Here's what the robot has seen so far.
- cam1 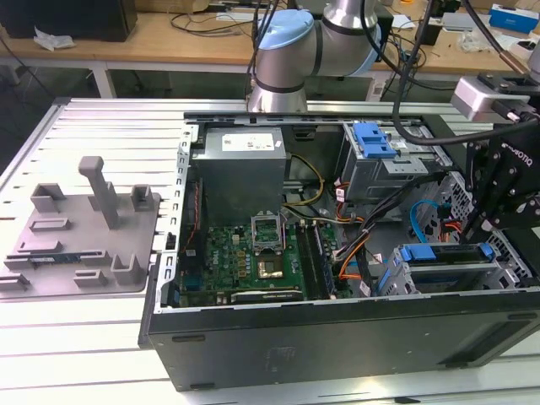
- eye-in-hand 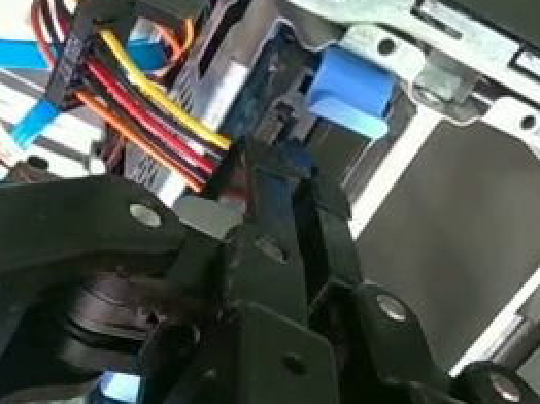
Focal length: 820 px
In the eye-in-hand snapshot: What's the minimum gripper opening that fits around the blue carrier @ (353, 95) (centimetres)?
1.6
